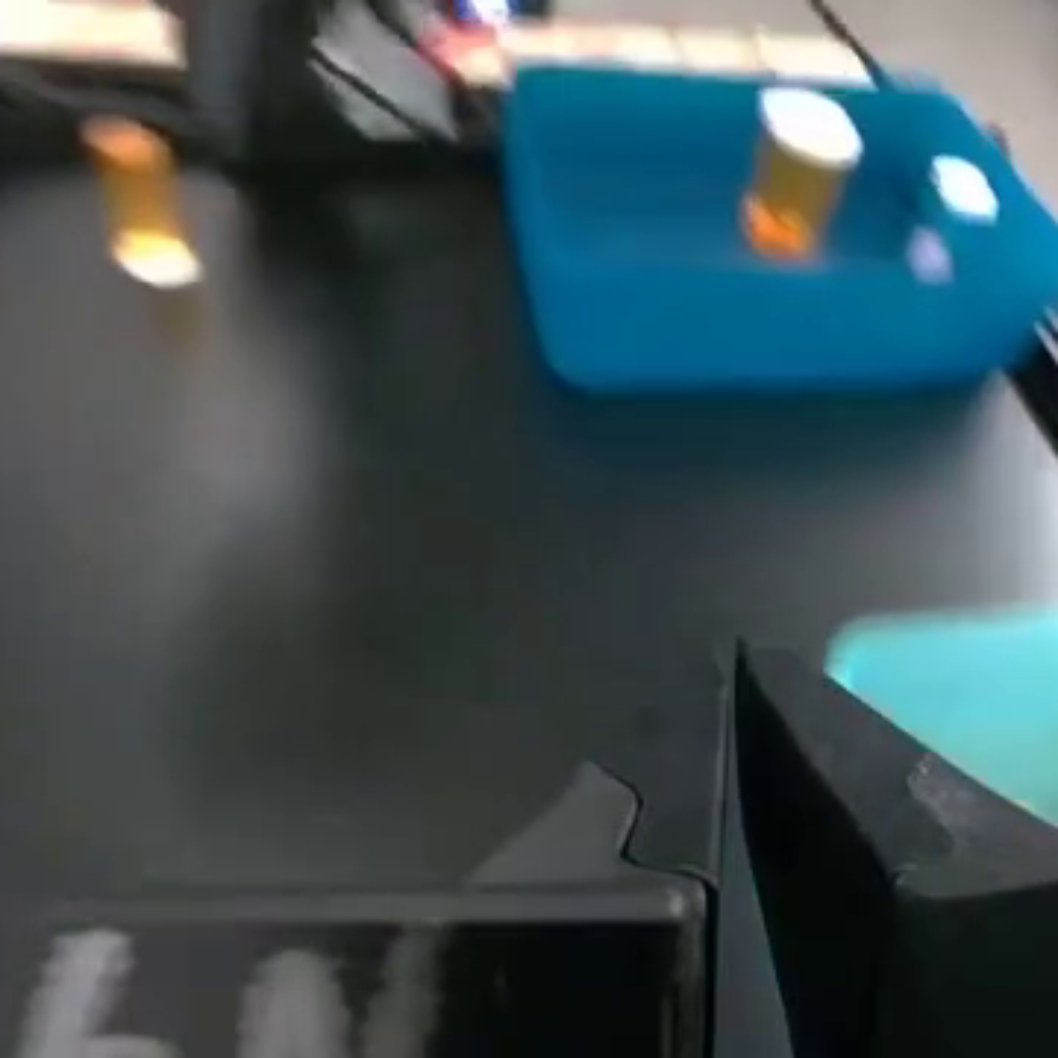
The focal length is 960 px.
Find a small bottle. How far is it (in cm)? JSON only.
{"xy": [812, 136], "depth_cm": 47.7}
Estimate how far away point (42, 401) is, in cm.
36.8
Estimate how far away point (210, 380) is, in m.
0.39
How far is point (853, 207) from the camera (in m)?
0.56
